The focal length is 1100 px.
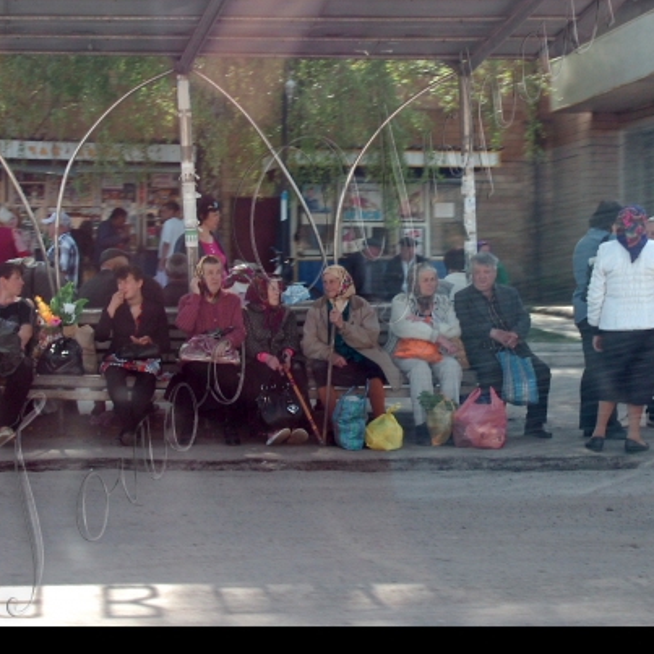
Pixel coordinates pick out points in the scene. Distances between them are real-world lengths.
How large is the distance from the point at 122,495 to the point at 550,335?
9399 mm

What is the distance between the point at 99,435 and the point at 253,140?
6301mm

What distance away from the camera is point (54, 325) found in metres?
8.25

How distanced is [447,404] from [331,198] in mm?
7050

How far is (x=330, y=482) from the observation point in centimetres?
740

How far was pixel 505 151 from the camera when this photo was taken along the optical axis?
20069 millimetres

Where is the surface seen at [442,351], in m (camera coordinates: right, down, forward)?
(0.88, 0.18, 8.48)

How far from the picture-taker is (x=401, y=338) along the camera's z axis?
8.45 m

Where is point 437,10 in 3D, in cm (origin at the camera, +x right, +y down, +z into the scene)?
(88, -251, 860)

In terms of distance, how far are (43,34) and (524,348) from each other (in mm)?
4680

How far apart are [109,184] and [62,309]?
845 centimetres

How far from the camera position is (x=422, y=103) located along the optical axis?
14.7 m

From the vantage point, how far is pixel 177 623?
4807mm

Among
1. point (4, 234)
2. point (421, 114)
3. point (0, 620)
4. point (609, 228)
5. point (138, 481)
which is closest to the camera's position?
point (0, 620)

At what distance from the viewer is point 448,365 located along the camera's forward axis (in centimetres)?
839

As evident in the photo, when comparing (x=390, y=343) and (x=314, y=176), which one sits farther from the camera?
(x=314, y=176)

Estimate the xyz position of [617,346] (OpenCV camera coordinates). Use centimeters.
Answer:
(209, 14, 799)

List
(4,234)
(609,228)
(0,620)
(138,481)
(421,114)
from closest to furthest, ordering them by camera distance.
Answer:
(0,620), (138,481), (609,228), (4,234), (421,114)

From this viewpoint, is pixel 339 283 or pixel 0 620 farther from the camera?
pixel 339 283

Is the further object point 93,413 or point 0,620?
point 93,413

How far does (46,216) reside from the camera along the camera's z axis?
16.1m

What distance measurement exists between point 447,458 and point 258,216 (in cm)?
938

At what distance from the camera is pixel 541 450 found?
8.18m
